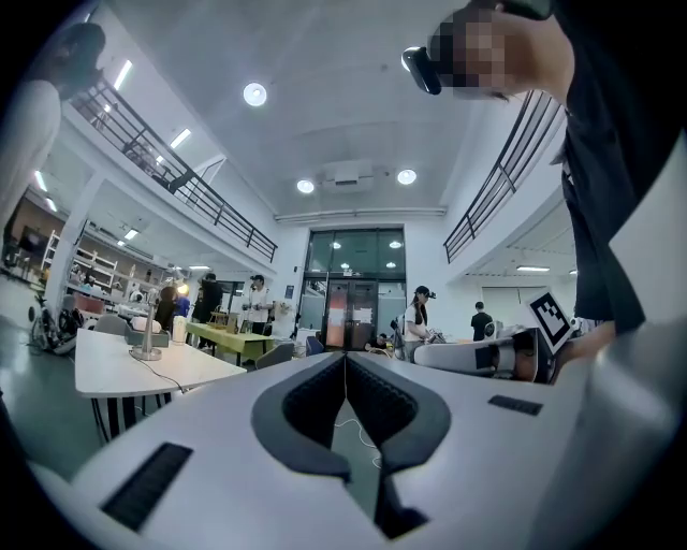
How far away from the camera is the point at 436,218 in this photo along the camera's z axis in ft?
16.572

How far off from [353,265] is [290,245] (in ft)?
8.007

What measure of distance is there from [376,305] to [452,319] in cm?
233.2

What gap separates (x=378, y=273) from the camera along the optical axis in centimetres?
513.9

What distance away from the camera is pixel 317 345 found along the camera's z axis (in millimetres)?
2185

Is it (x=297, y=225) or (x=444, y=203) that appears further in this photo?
(x=297, y=225)

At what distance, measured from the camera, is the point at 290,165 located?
4516mm

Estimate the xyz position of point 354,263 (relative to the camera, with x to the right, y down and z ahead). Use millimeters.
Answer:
(372, -361, 5401)

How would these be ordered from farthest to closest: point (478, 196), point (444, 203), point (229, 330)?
point (444, 203), point (478, 196), point (229, 330)

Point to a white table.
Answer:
[106,363]

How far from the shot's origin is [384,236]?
553.4 centimetres

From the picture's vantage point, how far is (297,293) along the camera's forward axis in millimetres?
5151

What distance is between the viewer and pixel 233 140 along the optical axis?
3.147 metres

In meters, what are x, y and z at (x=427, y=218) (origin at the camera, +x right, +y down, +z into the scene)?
(2.925, -1.948, 5.123)

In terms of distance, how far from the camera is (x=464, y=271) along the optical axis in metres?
3.478

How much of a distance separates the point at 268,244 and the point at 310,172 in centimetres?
283.7

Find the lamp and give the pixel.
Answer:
(146,342)

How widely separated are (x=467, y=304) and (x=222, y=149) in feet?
26.514

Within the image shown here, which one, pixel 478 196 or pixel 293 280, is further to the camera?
pixel 293 280
